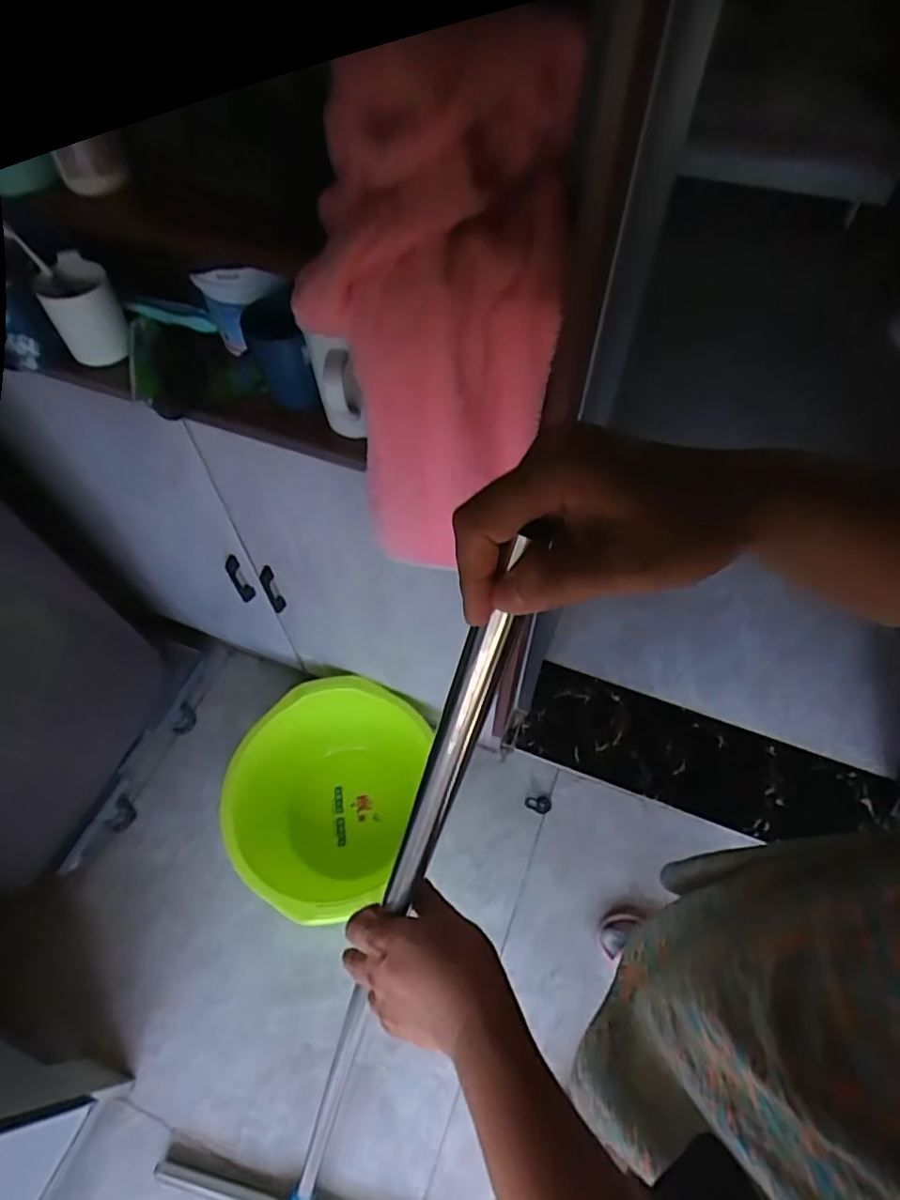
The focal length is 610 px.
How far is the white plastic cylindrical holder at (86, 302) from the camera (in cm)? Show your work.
Endpoints: (58, 255), (122, 361)
Actual size ≈ 15.4 cm
Size in the image = √((122 - 58)² + (361 - 255)²) = 124 px
Distance from the camera = focal length · actual size / size in the image = 610 · 15.4 / 124 = 75.8 cm
